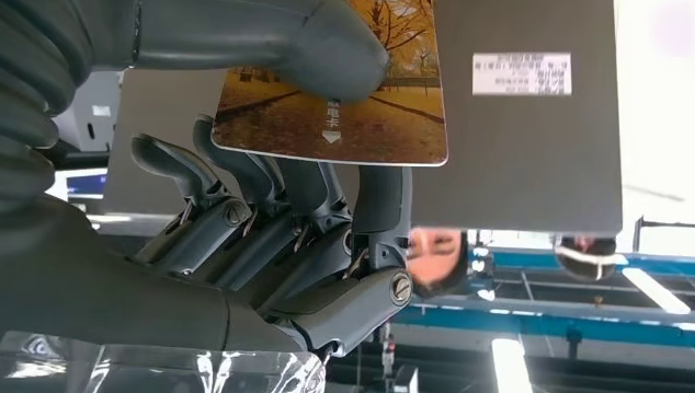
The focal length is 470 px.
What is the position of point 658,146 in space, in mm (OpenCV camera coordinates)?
(305, -49, 443)

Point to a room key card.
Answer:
[372,115]

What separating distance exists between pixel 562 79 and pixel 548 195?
0.08 metres

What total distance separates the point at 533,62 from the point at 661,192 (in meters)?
0.24

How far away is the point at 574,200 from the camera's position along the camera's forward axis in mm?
290

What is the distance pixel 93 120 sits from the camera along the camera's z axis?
56.96 inches

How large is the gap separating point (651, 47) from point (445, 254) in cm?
56.0

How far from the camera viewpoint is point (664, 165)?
433 millimetres

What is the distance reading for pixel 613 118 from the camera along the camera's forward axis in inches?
11.58

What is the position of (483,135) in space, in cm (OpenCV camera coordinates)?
(9.1, -4.1, 31.0)

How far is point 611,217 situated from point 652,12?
0.29 metres

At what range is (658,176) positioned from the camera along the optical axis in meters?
0.44

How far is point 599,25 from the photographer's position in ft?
1.01

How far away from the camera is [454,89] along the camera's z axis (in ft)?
1.05

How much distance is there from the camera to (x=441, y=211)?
307 millimetres
